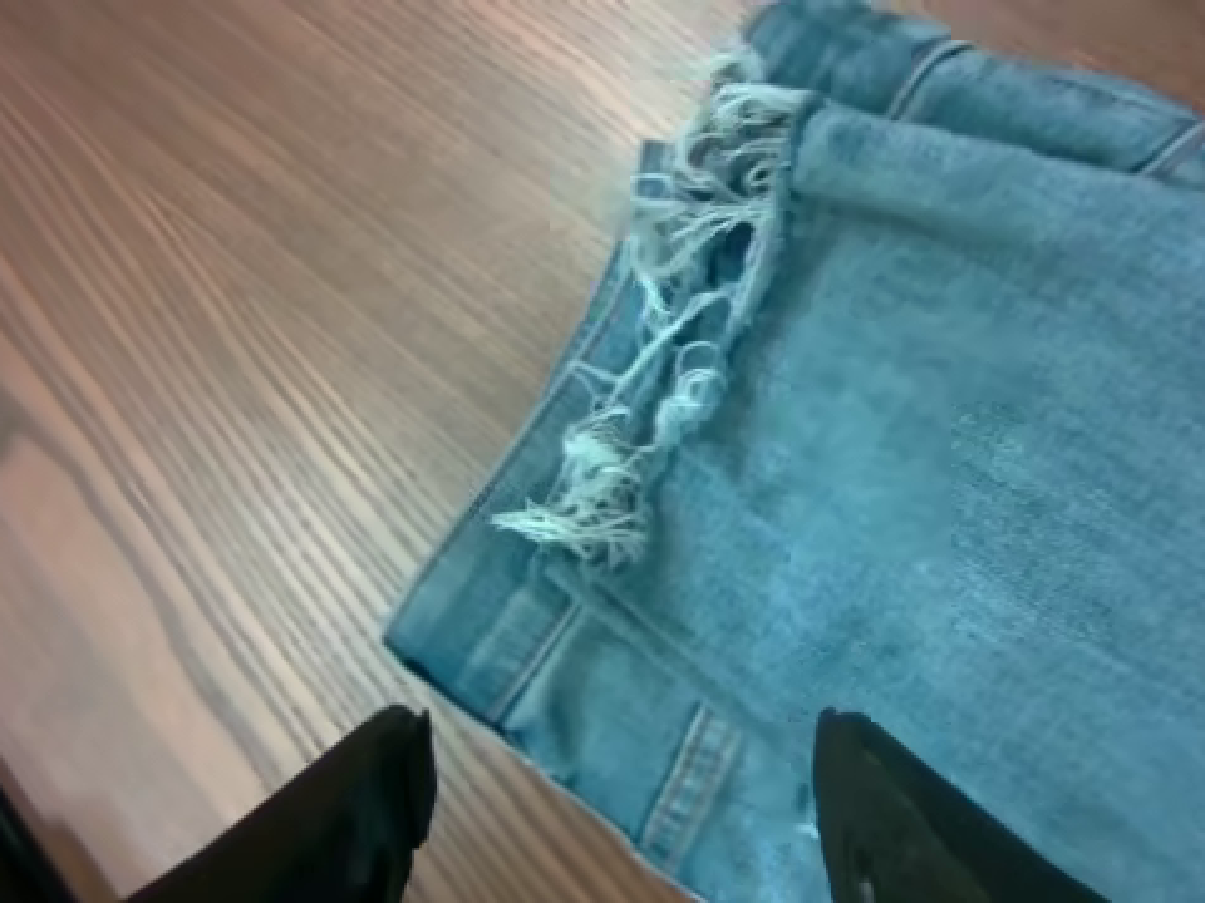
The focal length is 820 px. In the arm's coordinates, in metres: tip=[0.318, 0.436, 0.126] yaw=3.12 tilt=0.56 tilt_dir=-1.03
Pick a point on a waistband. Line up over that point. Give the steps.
Waistband: pixel (618, 816)
Where the gripper would land: (778, 600)
Gap right in the picture ≈ -0.045 m
Gap up in the picture ≈ -0.063 m
Picture right, in the arm's axes = (cos(yaw), sin(yaw)) = (cos(3.12), sin(3.12)) = (-1.000, 0.022)
Picture up, in the arm's axes = (-sin(yaw), cos(yaw)) = (-0.022, -1.000)
Move = gap right · picture right + gap up · picture up = -0.045 · (-1.000, 0.022) + (-0.063) · (-0.022, -1.000) = (0.046, 0.062) m
New position = tip + move = (0.318, 0.436) + (0.046, 0.062) = (0.364, 0.498) m
Length of the move = √(0.046² + 0.062²) = 0.077 m
Already lined up (within 0.02 m)? 0.077 ≥ 0.02, so no
